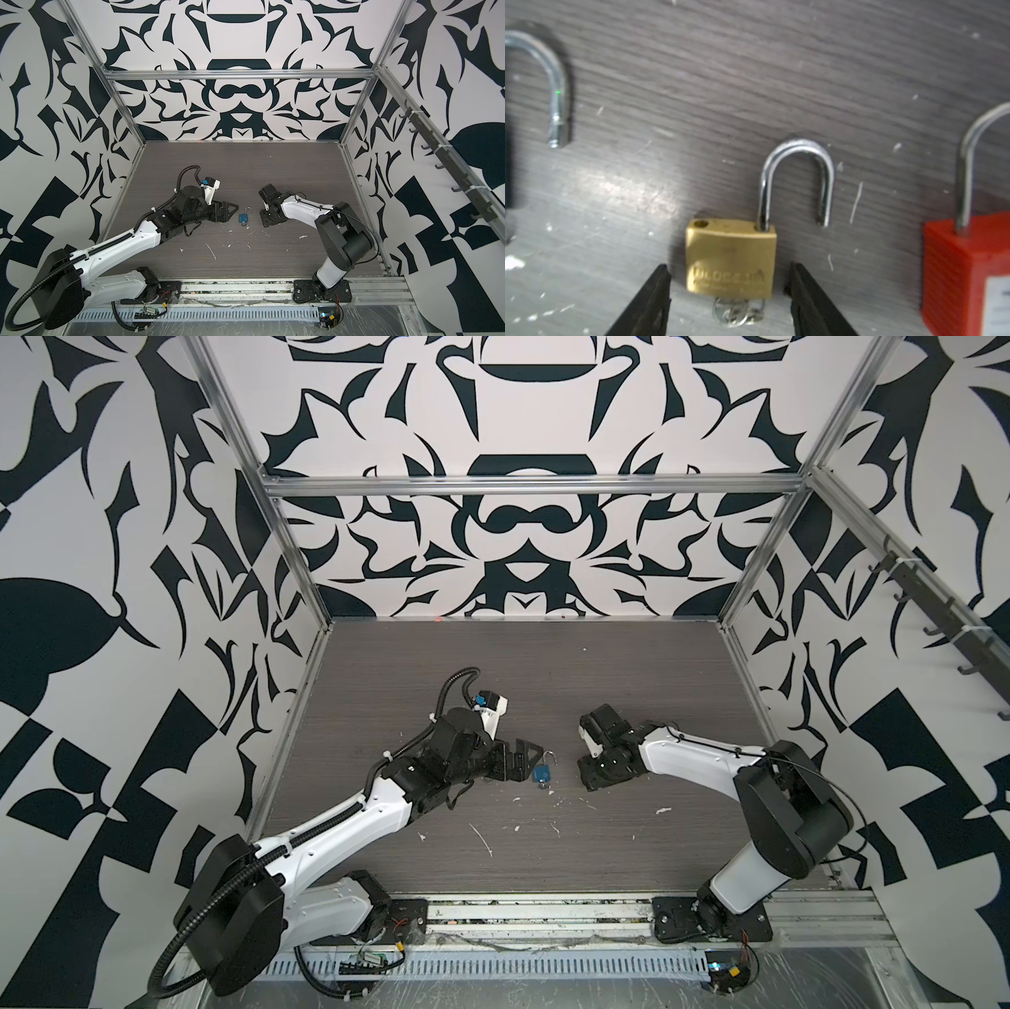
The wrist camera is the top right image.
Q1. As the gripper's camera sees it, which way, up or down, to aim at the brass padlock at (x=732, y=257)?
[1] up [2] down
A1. 1

